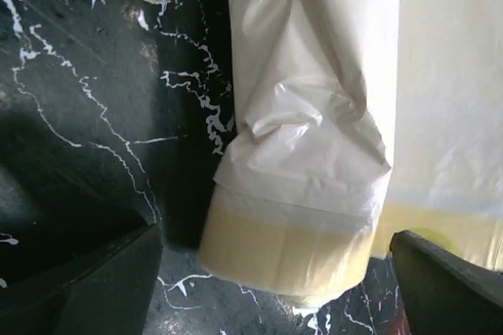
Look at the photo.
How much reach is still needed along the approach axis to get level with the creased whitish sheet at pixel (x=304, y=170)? 16 millimeters
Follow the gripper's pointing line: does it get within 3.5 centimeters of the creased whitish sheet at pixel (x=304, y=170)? yes
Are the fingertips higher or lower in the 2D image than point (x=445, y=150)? lower
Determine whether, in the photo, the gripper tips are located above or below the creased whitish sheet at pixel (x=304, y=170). below
